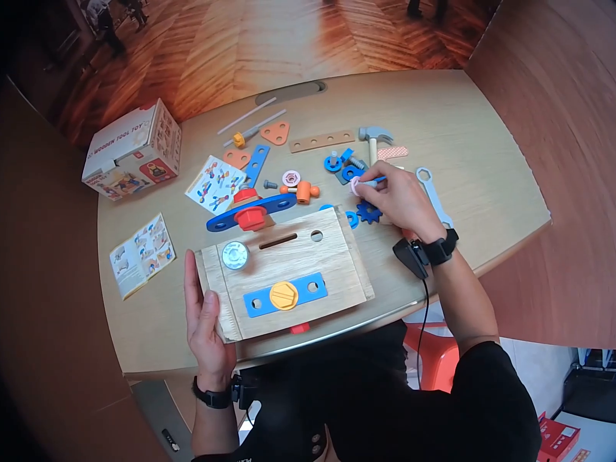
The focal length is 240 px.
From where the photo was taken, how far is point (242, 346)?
1.217 feet

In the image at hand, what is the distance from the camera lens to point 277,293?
0.261 metres

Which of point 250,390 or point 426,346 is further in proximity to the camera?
point 426,346

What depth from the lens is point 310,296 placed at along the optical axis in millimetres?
271

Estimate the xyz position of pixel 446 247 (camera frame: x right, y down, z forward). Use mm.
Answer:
(190, 23, 285)

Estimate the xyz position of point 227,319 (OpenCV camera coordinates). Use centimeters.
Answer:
(-10.3, 10.9, 26.9)

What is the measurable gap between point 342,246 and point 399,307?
0.638 ft

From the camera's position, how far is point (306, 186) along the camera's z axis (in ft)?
1.394

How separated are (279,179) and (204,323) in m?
0.291

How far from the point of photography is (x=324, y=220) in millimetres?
296

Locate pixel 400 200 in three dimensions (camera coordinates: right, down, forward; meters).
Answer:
(0.128, -0.043, 0.309)

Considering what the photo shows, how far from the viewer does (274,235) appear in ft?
0.961

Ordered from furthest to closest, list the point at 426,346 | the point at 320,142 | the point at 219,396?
1. the point at 426,346
2. the point at 320,142
3. the point at 219,396

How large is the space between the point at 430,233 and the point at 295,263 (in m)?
0.188

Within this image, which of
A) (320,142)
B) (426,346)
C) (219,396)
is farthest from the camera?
(426,346)

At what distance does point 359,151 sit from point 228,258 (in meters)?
0.332

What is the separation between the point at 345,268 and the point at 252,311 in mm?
124

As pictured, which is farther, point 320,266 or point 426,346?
point 426,346

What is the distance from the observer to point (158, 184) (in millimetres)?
454

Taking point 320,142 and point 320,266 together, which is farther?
point 320,142

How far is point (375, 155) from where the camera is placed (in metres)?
0.439

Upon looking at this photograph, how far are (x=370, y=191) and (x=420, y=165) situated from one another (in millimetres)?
187

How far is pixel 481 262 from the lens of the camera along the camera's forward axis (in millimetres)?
392
